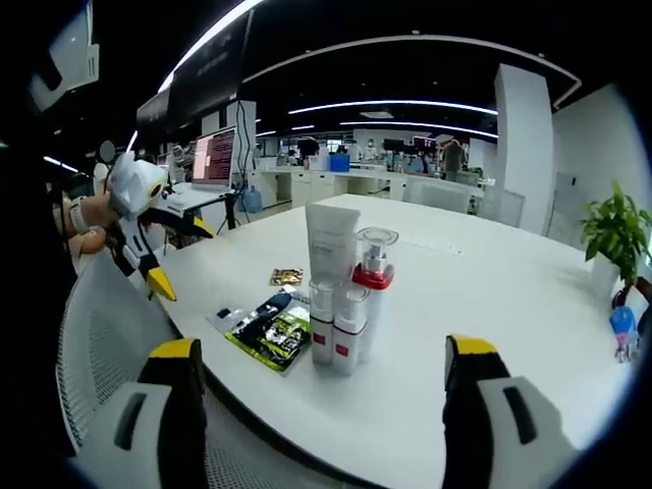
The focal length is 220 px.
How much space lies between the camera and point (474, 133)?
147.67 inches

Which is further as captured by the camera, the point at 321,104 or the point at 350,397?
the point at 321,104

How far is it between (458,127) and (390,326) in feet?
18.51

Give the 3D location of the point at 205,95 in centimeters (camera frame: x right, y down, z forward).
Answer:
(-40.4, -51.1, 52.0)

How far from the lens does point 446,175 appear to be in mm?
3006

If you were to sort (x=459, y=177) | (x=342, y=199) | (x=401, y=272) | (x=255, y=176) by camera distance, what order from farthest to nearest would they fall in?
(x=255, y=176)
(x=459, y=177)
(x=342, y=199)
(x=401, y=272)

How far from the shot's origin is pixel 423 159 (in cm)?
324.8

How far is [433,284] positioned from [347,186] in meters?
2.92

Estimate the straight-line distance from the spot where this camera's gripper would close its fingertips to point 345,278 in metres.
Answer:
0.09

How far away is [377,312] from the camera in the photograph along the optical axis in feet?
0.66

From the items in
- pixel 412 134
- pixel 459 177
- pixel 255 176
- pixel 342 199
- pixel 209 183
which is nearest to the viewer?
pixel 209 183

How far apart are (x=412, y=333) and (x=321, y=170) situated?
2949 millimetres

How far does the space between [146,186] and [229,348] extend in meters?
0.24

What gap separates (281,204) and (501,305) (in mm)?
3783

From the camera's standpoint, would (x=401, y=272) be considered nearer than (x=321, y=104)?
Yes

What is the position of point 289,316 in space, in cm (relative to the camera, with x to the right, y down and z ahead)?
(-5.2, 11.3, 32.0)

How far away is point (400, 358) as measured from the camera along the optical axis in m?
0.24

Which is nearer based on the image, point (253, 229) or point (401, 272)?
point (401, 272)

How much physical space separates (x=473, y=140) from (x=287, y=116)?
4736mm

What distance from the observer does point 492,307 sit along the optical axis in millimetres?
303

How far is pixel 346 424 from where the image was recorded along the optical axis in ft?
0.53

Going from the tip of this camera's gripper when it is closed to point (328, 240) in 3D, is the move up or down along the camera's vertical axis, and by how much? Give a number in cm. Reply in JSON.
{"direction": "up", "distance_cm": 5.9}

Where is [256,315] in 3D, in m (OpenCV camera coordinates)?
(-0.108, 0.115, 0.321)

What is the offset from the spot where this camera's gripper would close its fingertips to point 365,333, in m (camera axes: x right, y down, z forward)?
(0.033, 0.038, 0.080)

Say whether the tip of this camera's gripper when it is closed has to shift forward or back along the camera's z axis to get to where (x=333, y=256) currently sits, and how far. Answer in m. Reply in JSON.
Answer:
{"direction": "forward", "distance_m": 0.087}

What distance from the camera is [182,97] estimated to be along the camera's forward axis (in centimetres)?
59.9

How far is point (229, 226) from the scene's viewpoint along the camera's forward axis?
89.0 centimetres
